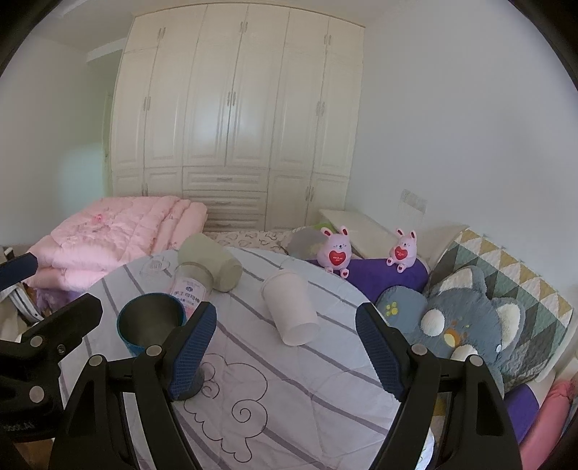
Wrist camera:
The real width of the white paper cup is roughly 2.2 in.
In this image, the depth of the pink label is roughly 10.4 in.
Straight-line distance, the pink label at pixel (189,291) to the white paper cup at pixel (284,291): 4.9 in.
